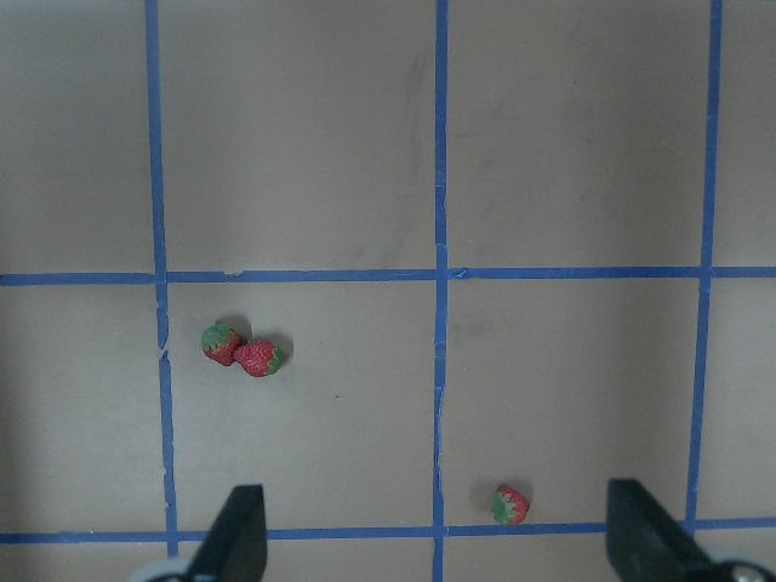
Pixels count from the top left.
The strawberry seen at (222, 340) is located 34.1cm from the end effector's fingertips.
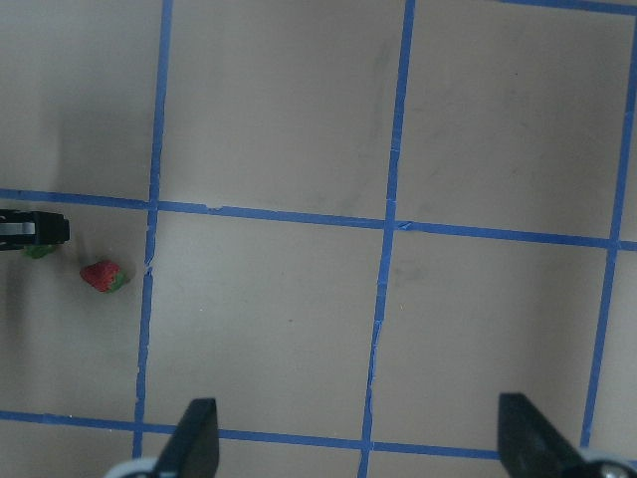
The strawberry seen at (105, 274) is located 36.6cm from the end effector's fingertips.
